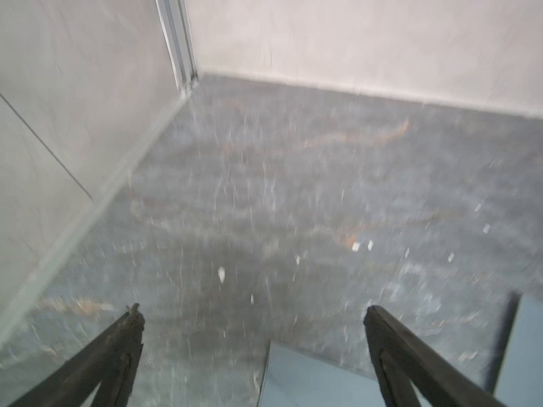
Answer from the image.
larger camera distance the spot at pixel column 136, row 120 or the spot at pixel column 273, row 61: the spot at pixel column 273, row 61
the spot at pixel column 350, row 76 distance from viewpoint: 16.0 inches
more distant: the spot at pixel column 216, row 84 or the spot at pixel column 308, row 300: the spot at pixel column 216, row 84
